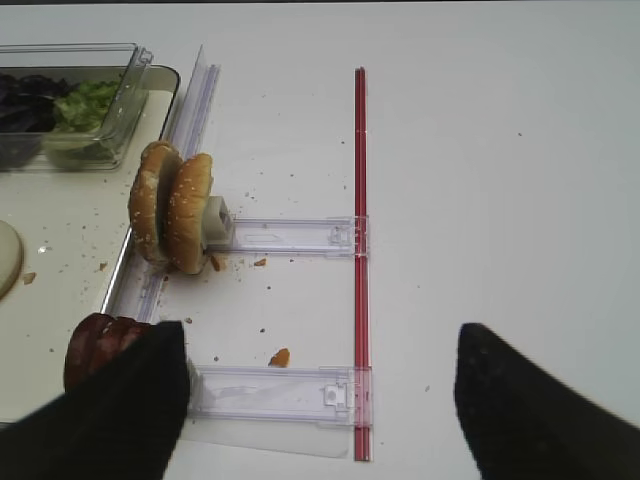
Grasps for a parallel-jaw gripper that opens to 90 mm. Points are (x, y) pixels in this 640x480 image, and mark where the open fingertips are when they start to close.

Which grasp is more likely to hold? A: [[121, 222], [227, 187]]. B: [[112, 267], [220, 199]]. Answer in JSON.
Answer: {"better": "A", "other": "slips"}

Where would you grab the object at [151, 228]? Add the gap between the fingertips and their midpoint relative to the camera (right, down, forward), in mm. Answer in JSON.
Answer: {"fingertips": [[124, 197], [229, 209]], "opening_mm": 79, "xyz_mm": [-106, -16, 354]}

